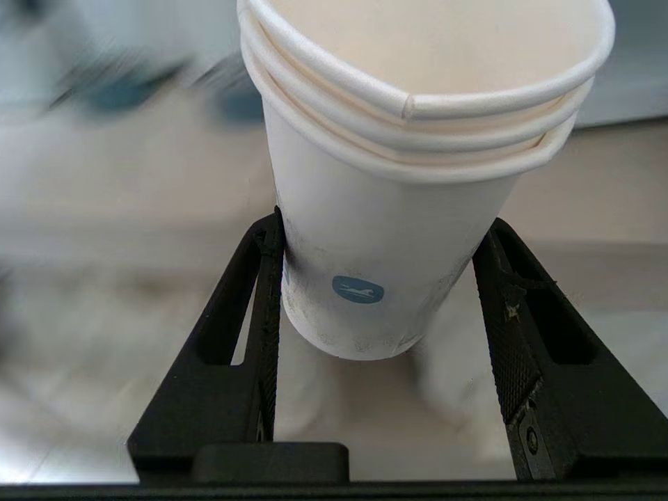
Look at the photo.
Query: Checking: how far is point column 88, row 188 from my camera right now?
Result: 54.7 centimeters or so.
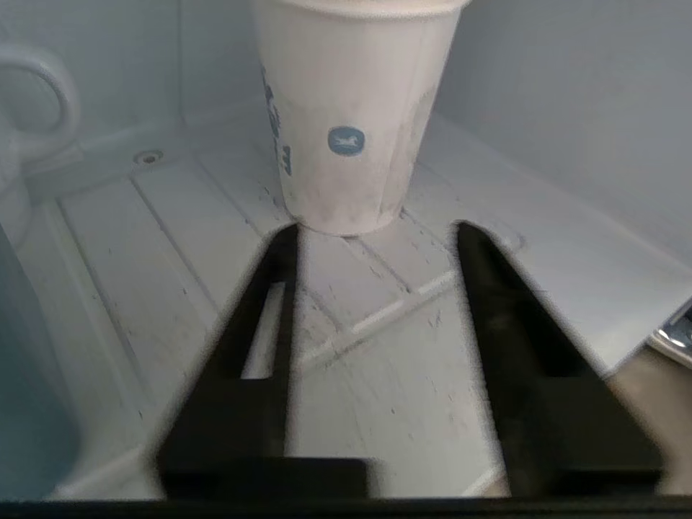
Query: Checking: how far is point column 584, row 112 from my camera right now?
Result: 17.9 centimeters or so.
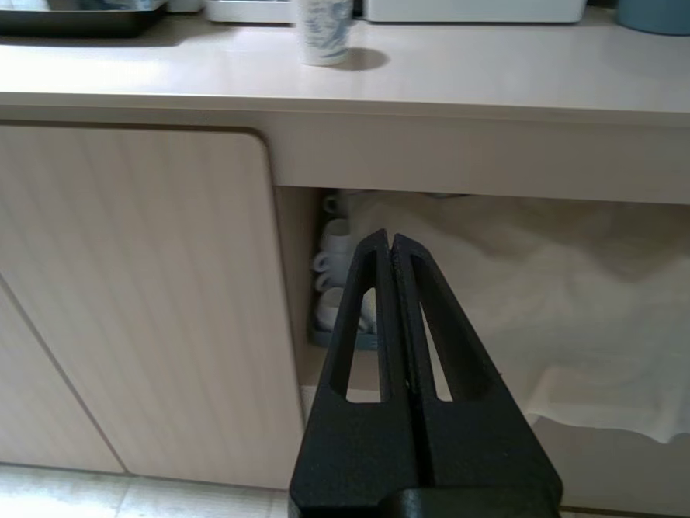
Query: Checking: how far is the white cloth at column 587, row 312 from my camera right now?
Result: 76.6 centimeters or so.
